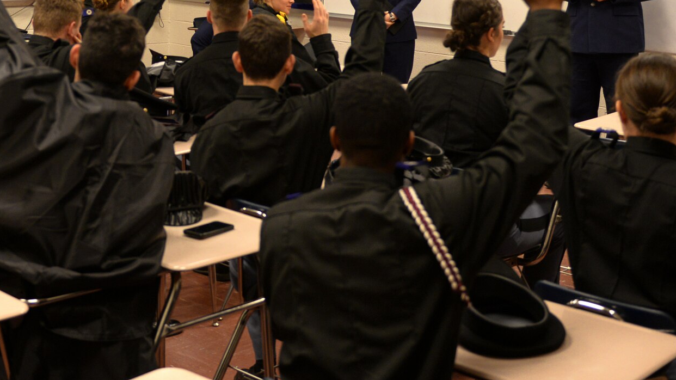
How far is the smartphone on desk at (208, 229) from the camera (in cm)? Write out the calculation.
Edges: (186, 236), (233, 224)
Physical size ~ 13.2 cm
Size in the image = sqrt((233 - 186)**2 + (236 - 224)**2) = 49 px
Focal length ~ 1000 px
Distance from the camera = focal length * physical size / size in the image = 1000 * 13.2 / 49 = 269.4 cm
